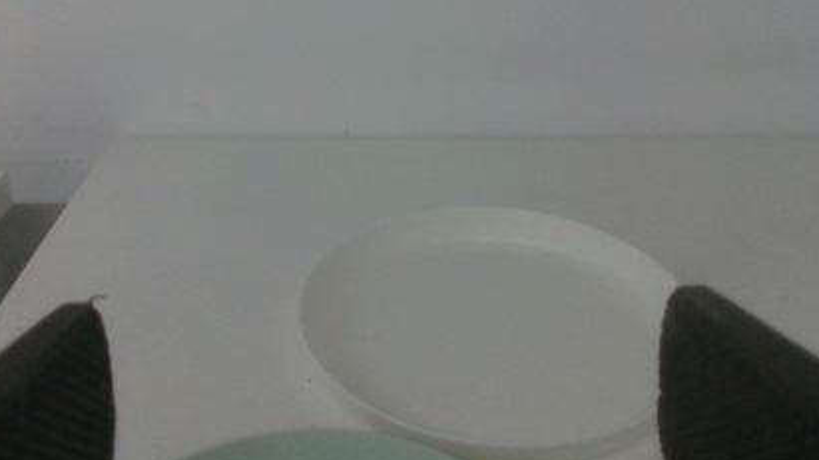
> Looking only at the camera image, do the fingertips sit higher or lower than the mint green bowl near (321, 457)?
higher
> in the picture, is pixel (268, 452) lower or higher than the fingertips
lower
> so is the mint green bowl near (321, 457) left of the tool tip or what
yes
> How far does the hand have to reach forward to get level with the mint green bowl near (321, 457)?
~198 mm
